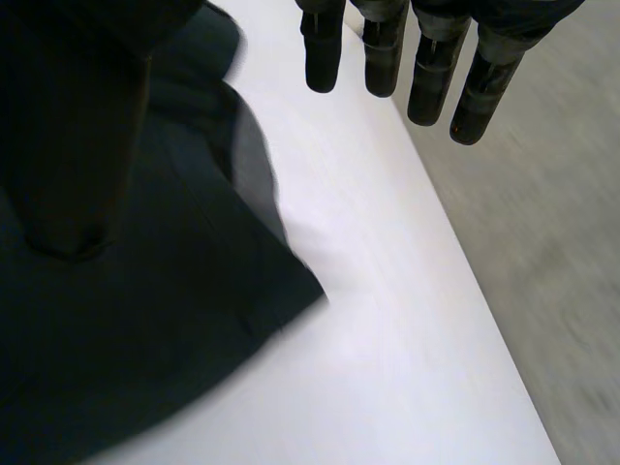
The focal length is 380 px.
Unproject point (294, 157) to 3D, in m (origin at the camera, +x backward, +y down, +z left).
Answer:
(-0.353, -0.066, 0.012)

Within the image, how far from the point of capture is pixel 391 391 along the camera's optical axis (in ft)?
0.957

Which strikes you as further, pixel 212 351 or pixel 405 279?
pixel 405 279

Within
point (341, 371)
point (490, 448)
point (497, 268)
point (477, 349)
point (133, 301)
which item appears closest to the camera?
point (133, 301)

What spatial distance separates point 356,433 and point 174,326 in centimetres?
13.9

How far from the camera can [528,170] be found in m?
0.567

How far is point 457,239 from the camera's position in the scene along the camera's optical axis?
62.2 cm

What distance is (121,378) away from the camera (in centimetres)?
16.2

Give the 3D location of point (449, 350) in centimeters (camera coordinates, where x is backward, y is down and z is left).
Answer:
(-39.9, 12.7, -15.1)

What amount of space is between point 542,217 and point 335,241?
0.375 meters

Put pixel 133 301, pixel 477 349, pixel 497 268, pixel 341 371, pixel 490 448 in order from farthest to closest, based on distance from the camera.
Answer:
pixel 497 268 > pixel 477 349 > pixel 490 448 > pixel 341 371 > pixel 133 301

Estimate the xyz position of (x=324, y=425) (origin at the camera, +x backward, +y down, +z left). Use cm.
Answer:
(-22.8, 11.8, -1.1)

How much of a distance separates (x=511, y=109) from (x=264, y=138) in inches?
18.19

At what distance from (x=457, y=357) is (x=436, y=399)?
8.6 cm

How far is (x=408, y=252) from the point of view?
1.444 ft

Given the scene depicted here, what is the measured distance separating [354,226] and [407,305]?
0.311ft

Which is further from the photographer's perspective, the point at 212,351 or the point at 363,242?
the point at 363,242

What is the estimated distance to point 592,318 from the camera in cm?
48.3

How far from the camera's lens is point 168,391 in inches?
6.80

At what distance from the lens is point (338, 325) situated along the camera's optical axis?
283 millimetres

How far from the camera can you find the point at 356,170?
44.3 cm

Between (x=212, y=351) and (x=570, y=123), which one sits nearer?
(x=212, y=351)

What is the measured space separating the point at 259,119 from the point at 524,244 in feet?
1.426
